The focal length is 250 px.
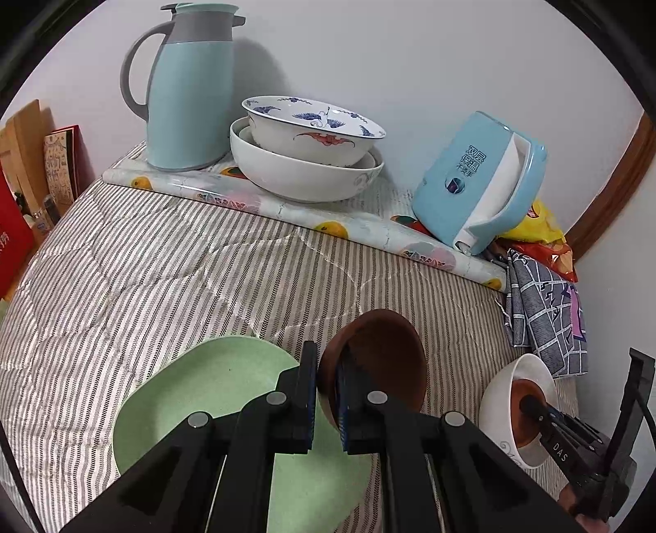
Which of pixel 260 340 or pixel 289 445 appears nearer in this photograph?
pixel 289 445

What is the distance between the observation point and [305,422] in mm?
68

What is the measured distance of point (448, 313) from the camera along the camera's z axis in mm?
268

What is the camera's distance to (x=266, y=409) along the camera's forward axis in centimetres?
7.0

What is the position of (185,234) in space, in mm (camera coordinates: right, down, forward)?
(-144, -52, 229)

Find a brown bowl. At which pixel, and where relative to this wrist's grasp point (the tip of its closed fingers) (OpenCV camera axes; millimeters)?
(379, 357), offset (29, 3, -5)

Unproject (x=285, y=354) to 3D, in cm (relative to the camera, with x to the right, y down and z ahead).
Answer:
(-2.4, 4.3, 15.3)

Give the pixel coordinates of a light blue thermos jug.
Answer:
[189,90]

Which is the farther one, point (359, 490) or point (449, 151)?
point (449, 151)

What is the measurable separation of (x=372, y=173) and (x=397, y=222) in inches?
4.22

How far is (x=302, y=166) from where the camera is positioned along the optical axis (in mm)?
213

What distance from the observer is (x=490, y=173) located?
0.787ft

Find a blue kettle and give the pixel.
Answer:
(480, 181)

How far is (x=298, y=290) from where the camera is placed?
0.23m

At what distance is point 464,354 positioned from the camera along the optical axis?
24.2cm

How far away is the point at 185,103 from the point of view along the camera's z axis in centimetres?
20.8

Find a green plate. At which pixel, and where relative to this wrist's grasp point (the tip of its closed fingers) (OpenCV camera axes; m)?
(213,394), offset (-0.073, 0.037, 0.013)

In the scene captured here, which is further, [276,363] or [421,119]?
[421,119]

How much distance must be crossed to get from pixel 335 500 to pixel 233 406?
0.09 m

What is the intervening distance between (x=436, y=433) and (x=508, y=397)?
156 mm

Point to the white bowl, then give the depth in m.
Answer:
[498,394], 0.167 m

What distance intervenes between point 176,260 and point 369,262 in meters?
0.20
